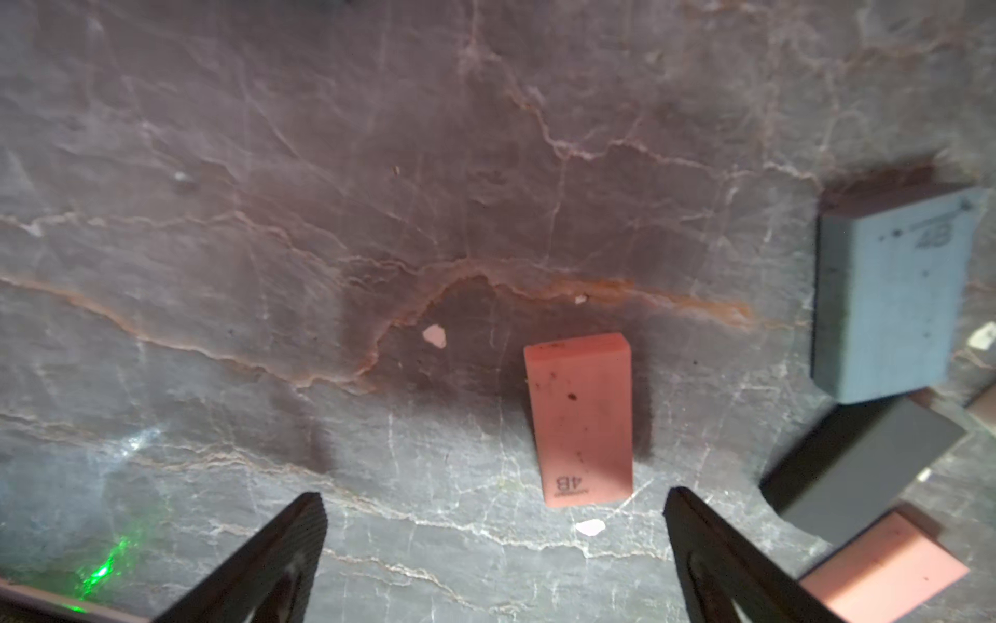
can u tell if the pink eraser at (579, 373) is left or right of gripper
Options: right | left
right
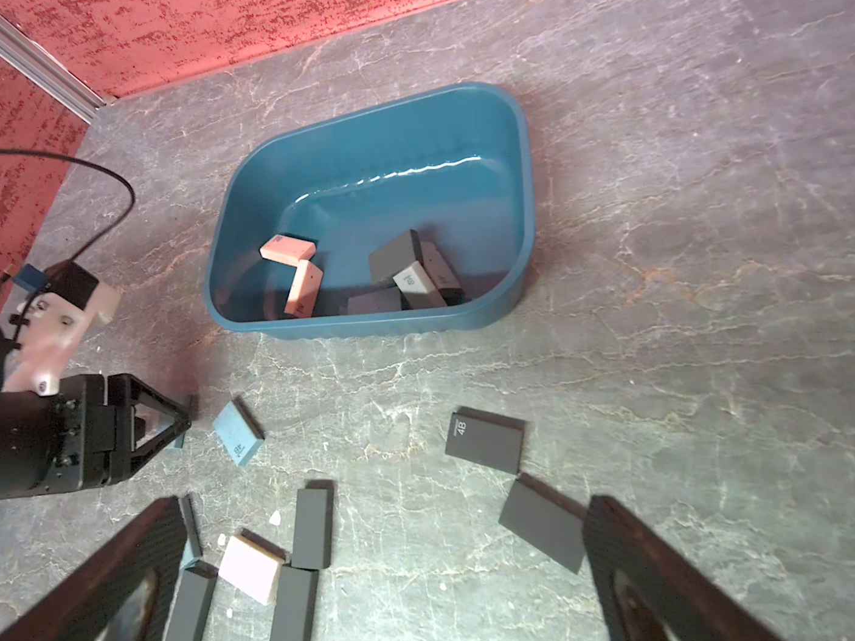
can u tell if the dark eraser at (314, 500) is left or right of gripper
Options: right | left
left
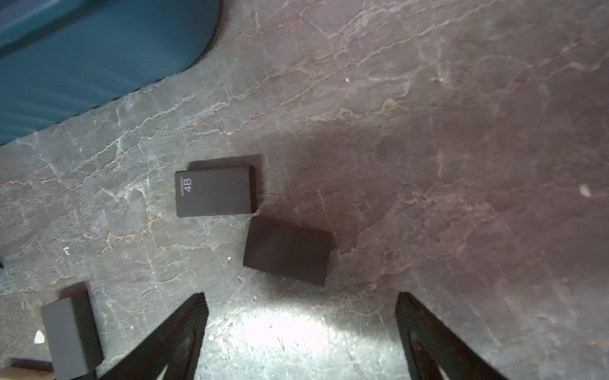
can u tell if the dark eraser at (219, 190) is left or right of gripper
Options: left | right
left
